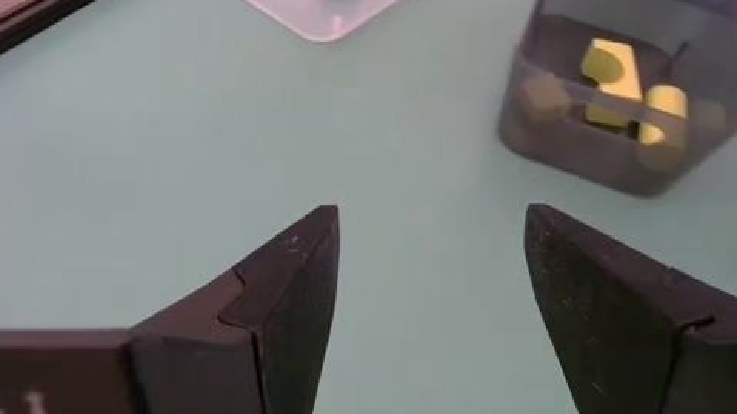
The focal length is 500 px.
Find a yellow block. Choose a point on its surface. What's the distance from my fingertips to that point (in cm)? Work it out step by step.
Where the fingertips would meet: pixel (432, 235), depth ≈ 11.0 cm
Yellow block: pixel (663, 142), depth ≈ 28.6 cm
Forward = object depth - fingertip depth = 28.6 - 11.0 = 17.6 cm
Right of the fingertips ≈ 15.1 cm
Down from the fingertips ≈ -2.2 cm
Distance = sqrt(forward^2 + right^2 + down^2) = sqrt(17.6^2 + 15.1^2 + (-2.2)^2) = 23.3 cm
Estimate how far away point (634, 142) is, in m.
0.29
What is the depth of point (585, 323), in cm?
8.0
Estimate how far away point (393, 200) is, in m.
0.32
